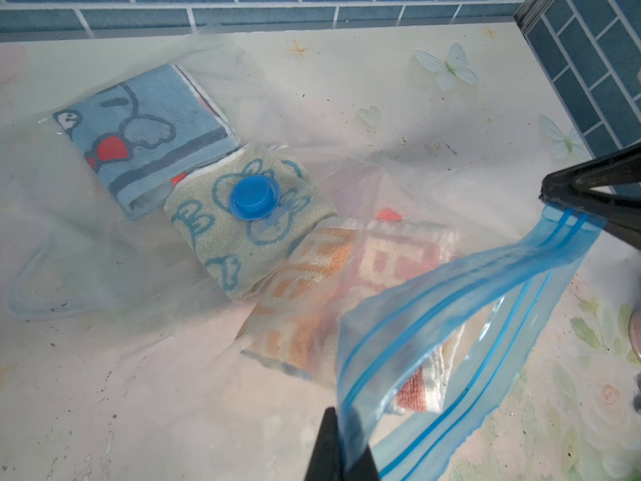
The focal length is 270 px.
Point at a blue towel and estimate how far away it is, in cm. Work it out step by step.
Position in the image: (147, 137)
Endpoints: (92, 169), (201, 89)
Span in pixels = sqrt((201 - 92)^2 + (169 - 89)^2) = 135 px
Physical span: about 14.5 cm
Depth = focal length * physical span / span in pixels = 270 * 14.5 / 135 = 29.0 cm
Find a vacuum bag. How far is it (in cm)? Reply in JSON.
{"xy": [138, 266], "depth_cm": 26.5}
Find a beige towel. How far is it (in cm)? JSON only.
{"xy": [213, 233], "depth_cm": 27.9}
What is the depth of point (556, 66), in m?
0.542
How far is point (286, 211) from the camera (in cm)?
28.7
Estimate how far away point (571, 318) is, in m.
0.376
